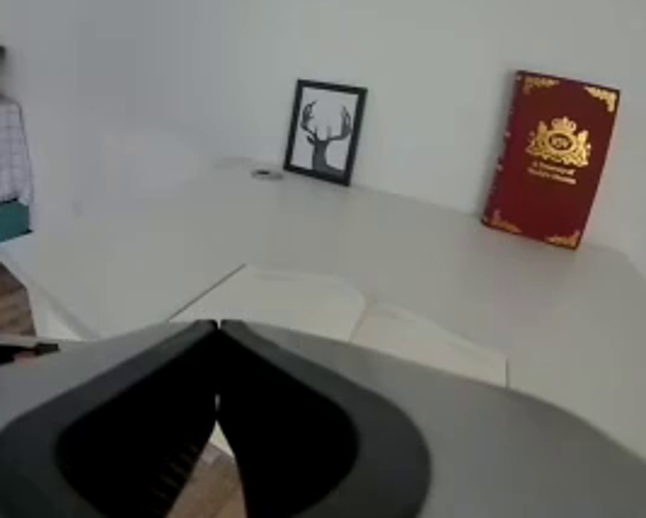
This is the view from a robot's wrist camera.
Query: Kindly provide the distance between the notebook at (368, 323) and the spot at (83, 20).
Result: 1209 millimetres
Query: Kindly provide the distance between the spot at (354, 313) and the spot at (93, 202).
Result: 1154 millimetres
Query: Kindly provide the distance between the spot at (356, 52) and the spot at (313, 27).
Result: 107 millimetres
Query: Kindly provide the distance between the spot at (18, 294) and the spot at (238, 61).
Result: 1498 millimetres
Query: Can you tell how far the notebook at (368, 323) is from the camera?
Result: 370 millimetres
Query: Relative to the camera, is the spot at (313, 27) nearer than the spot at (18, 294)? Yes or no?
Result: yes
